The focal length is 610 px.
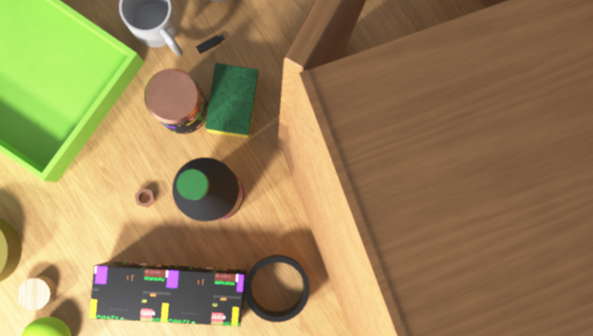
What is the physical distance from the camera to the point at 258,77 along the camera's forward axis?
91.6 cm

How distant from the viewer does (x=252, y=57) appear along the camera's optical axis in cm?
93.1

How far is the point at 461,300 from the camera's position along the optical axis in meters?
0.382

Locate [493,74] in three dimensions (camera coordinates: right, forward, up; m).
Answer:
(0.128, 0.394, 0.061)

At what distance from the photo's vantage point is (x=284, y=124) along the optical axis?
65.4cm

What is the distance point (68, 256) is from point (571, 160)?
73.0 centimetres

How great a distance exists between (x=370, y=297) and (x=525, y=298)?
11.2 cm

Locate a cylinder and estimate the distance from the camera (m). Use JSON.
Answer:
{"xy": [36, 293], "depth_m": 0.865}

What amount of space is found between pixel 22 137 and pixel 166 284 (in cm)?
30.8

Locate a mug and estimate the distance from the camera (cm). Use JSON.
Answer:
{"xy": [149, 14], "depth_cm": 92.6}

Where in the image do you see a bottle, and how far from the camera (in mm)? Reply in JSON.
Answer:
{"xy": [210, 190], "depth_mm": 654}

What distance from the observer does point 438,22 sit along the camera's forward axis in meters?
0.947

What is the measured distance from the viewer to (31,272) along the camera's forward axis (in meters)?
0.895

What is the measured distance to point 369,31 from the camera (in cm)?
94.1

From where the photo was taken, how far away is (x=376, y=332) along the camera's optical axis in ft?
1.649

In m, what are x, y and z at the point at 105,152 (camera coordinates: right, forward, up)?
(-0.280, 0.912, 0.023)

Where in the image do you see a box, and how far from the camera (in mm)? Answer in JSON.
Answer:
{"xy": [167, 294], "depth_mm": 829}
